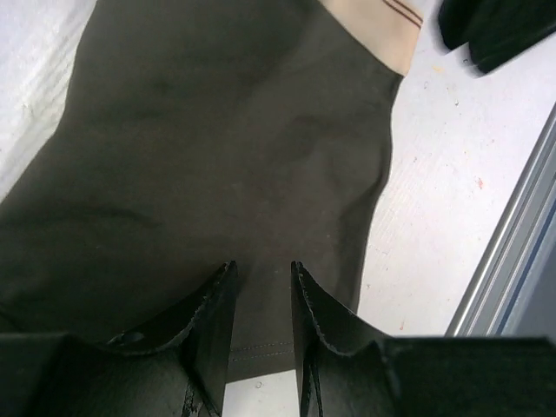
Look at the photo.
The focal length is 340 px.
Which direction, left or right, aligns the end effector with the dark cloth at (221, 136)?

Left, judging by the image.

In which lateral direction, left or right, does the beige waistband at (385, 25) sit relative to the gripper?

Right, as far as I can tell.

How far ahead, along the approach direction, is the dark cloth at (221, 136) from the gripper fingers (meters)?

Close to 0.051 m.

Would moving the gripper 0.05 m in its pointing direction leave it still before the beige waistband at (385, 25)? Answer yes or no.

Yes.

